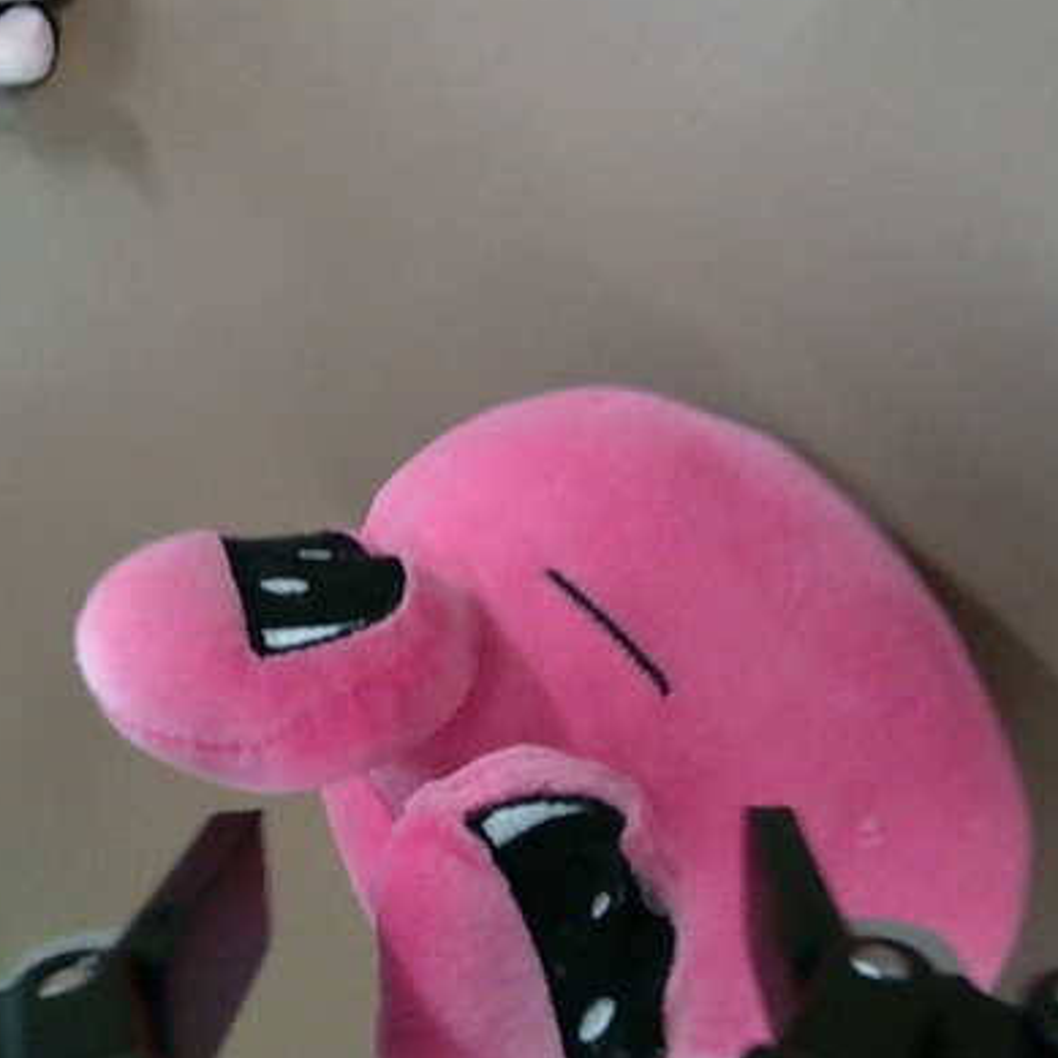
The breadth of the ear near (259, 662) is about 4.3 cm.
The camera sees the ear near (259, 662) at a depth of 16.6 cm.
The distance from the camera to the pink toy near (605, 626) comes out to 19.8 cm.
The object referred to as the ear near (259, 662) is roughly 6.3 cm long.
